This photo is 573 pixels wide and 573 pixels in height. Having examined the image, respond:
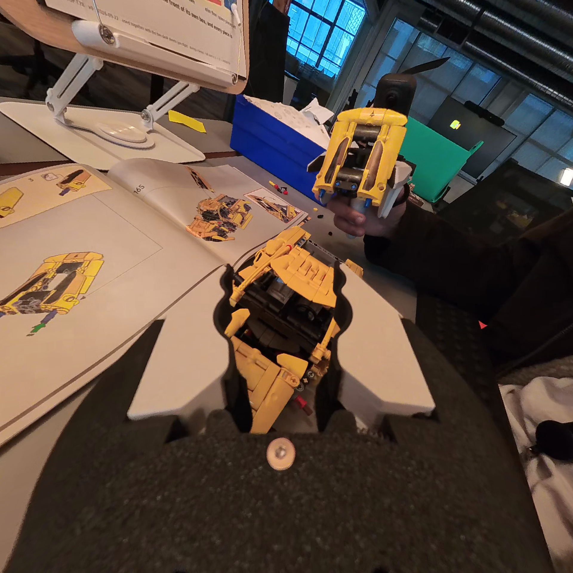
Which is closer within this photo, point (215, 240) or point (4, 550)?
point (4, 550)

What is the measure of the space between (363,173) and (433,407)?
219 mm

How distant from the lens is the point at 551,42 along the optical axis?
143.65 inches

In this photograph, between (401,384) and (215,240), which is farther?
(215,240)

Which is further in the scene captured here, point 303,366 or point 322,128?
point 322,128

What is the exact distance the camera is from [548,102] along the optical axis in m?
4.576

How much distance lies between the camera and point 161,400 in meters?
0.063

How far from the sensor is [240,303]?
19.3 cm

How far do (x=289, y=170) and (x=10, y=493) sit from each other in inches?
22.30

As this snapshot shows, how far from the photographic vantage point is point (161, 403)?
2.48 inches

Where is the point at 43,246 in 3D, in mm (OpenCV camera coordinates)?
(-190, -31, 188)

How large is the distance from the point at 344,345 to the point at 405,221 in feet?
1.152

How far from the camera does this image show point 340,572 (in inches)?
1.44

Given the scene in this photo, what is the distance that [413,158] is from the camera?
121.7 cm

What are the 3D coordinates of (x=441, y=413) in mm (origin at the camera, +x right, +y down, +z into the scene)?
(39, 32, 61)

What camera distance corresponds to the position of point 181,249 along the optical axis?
0.229m

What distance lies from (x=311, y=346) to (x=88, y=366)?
0.149 meters

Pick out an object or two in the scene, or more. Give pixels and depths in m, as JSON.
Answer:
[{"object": "open instruction booklet", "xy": [93, 232], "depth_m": 0.208}, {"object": "blue bin", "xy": [272, 139], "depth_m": 0.512}, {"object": "white document stand", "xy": [108, 130], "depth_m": 0.355}]
